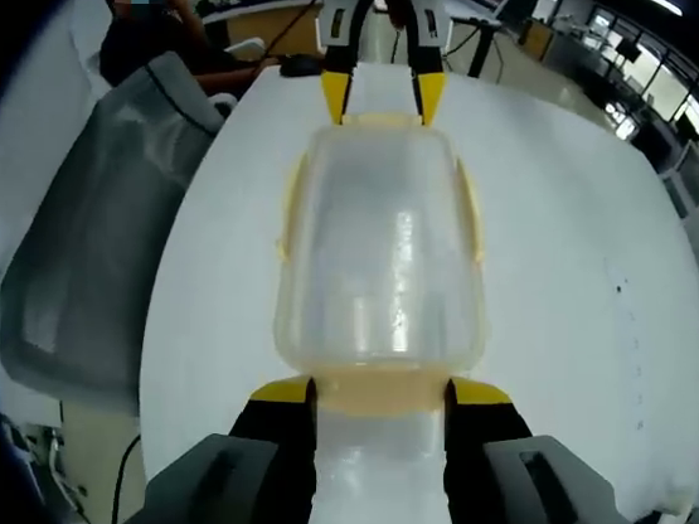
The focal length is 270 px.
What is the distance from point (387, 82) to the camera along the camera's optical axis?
404 millimetres

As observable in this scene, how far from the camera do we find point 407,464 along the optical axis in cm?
16.7

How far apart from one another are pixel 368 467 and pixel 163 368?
209 mm

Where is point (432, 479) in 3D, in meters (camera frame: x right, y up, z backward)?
(0.063, -0.181, -0.159)

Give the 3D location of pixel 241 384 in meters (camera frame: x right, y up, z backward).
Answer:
(-0.095, -0.104, -0.198)

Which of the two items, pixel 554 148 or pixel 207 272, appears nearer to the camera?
pixel 207 272

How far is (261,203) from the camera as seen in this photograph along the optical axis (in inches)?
10.97

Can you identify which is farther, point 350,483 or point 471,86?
point 471,86

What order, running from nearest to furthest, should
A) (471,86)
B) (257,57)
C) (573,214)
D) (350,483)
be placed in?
(350,483) < (573,214) < (471,86) < (257,57)

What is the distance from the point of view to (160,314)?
8.83 inches

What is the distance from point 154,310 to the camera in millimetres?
226

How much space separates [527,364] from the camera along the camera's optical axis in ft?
0.647

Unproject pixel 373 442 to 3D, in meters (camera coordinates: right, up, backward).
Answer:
(0.015, -0.144, -0.177)

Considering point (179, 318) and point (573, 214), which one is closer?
point (179, 318)

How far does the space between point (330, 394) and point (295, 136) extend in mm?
322

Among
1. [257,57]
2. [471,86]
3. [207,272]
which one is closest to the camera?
[207,272]

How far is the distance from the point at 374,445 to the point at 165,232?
337mm

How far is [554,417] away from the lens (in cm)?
16.9

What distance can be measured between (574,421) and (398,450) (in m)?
0.192

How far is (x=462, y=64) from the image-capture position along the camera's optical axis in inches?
73.76

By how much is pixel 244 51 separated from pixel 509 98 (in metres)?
0.962

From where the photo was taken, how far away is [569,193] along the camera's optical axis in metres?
0.293

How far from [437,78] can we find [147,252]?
1.160ft
